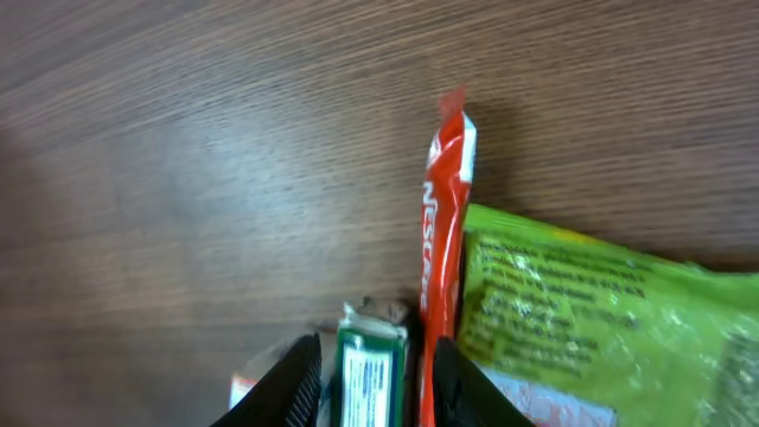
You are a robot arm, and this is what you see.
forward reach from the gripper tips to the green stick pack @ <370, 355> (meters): 0.024
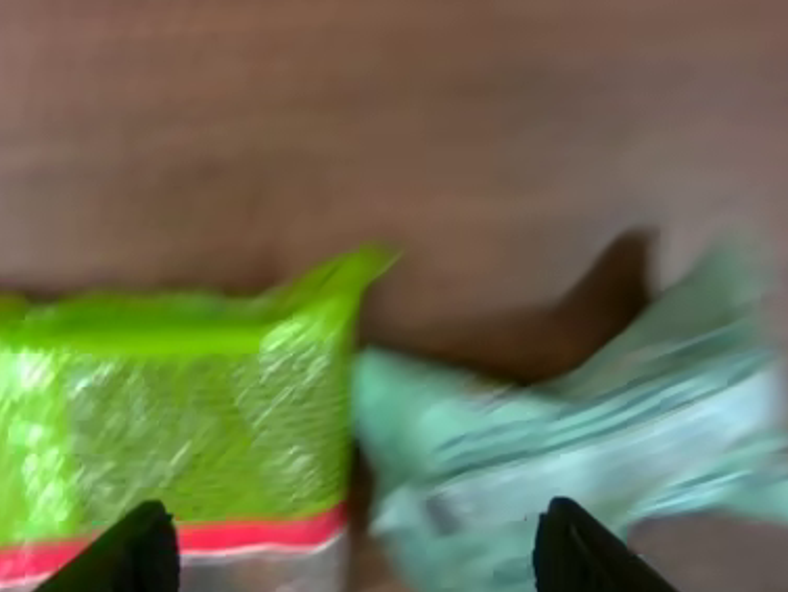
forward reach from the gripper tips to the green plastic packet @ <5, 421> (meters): 0.038
